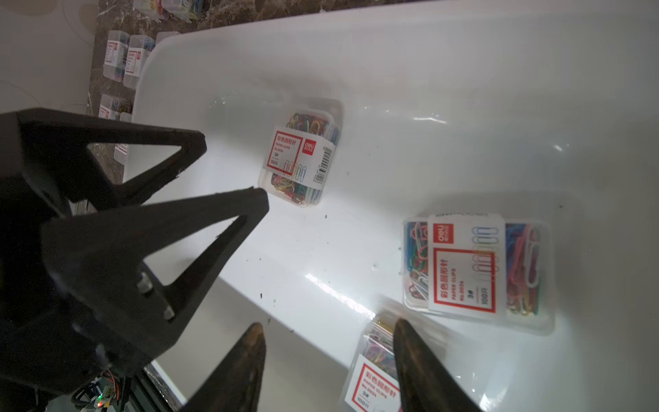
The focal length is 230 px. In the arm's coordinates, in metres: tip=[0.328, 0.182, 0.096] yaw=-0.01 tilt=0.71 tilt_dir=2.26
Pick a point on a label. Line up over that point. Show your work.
Label: pixel (300, 153)
Spot straight below the gripper: (384, 288)
Gap right in the image ≈ -0.054 m
Gap up in the image ≈ 0.090 m
Image right, in the arm's axes = (cos(yaw), sin(yaw)) = (cos(-0.01), sin(-0.01)) = (1.000, -0.010)
Image up, in the arm's axes = (-sin(yaw), cos(yaw)) = (0.010, 1.000)
Move = gap right * image right + gap up * image up = -0.054 * (1.000, -0.010) + 0.090 * (0.010, 1.000) = (-0.053, 0.091) m
New position = tip + move = (0.328, 0.182) + (-0.053, 0.091) = (0.275, 0.273) m
Length of the move = sqrt((-0.053)^2 + 0.091^2) = 0.105 m
Already lined up (within 0.02 m)? 0.105 >= 0.02, so no
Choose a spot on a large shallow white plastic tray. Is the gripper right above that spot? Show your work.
Large shallow white plastic tray: pixel (502, 115)
Spot straight below the gripper: (384, 288)
Gap right in the image ≈ 0.071 m
Gap up in the image ≈ 0.102 m
Image right, in the arm's axes = (cos(yaw), sin(yaw)) = (cos(-0.01), sin(-0.01)) = (1.000, -0.010)
Image up, in the arm's axes = (-sin(yaw), cos(yaw)) = (0.010, 1.000)
Move = gap right * image right + gap up * image up = 0.071 * (1.000, -0.010) + 0.102 * (0.010, 1.000) = (0.072, 0.101) m
New position = tip + move = (0.328, 0.182) + (0.072, 0.101) = (0.400, 0.283) m
Length of the move = sqrt(0.072^2 + 0.101^2) = 0.124 m
Lined up (within 0.02 m)? 0.124 >= 0.02, so no
